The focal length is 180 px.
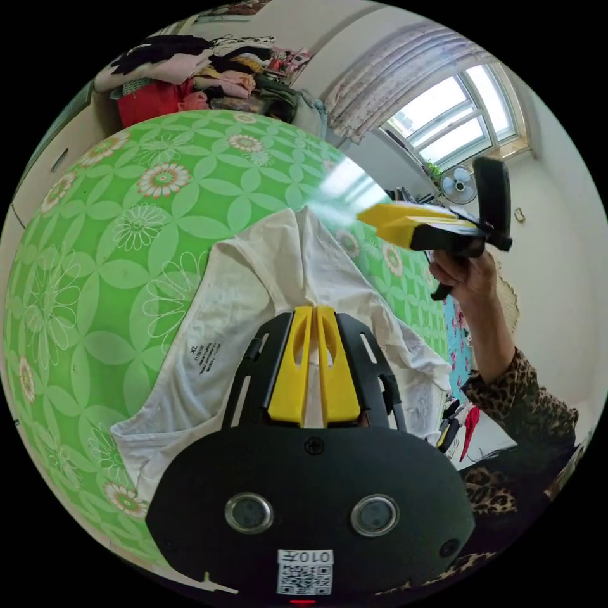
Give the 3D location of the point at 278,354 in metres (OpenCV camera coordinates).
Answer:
(-0.013, 0.022, 0.085)

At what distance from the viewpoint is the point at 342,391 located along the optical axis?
69 mm

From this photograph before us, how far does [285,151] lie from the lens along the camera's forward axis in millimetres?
244

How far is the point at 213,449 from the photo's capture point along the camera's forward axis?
43 mm

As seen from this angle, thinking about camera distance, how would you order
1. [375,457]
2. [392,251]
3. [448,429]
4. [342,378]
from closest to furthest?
1. [375,457]
2. [342,378]
3. [392,251]
4. [448,429]

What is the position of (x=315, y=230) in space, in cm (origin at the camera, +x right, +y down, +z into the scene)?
(1.2, -10.7, 22.4)

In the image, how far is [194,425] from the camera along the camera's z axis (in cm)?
11.4

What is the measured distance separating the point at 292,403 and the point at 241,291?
126mm

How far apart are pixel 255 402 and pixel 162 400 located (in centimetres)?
11.1

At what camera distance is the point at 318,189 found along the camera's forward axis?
0.840 feet

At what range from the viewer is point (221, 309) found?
5.89 inches

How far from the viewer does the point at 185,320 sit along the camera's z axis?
0.131m

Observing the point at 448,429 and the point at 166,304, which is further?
the point at 448,429

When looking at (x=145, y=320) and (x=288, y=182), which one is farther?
(x=288, y=182)

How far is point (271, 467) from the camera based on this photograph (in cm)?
4.0

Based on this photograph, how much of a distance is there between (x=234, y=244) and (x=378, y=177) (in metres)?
1.919

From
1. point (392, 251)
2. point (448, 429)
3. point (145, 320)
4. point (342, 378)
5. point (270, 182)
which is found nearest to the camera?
point (342, 378)

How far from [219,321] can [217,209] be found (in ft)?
0.401

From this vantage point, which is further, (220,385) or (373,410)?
(220,385)

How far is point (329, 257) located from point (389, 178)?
1893 millimetres

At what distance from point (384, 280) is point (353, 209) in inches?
5.58

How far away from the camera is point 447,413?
74.9cm

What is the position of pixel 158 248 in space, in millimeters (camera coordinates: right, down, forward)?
(-138, -57, 126)
